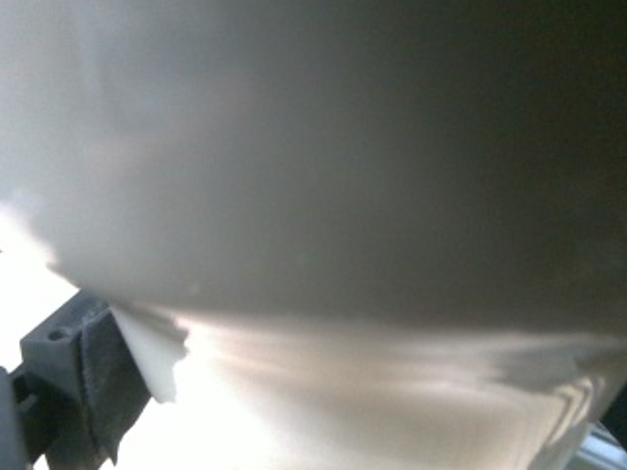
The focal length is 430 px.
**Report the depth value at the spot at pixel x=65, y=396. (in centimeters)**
About 6.6 centimeters.

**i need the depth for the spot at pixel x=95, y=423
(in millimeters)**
I'd estimate 70 millimeters.

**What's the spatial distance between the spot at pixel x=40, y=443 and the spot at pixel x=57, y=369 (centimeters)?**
Roughly 1.1 centimeters in a straight line.

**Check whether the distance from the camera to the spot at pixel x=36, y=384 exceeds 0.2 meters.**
no

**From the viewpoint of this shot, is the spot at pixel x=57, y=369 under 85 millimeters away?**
yes

